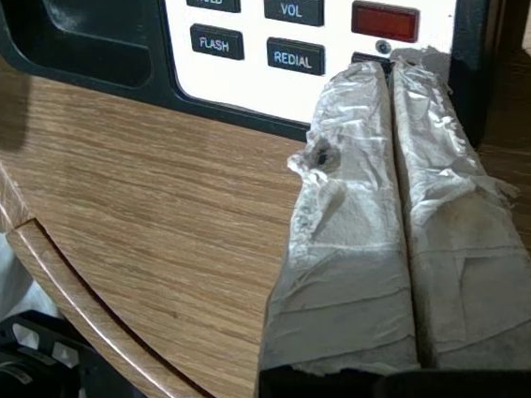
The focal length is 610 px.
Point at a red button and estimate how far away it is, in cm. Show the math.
Pixel: (383, 21)
Edges: (352, 16), (416, 26)
Span in pixels = sqrt((416 - 352)^2 + (26 - 16)^2) = 65 px
True span: about 1.5 cm
Distance from the camera = focal length * true span / span in pixels = 610 * 1.5 / 65 = 14.1 cm
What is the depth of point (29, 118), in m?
0.24
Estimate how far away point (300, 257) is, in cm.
8.8
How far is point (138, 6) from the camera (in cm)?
16.9
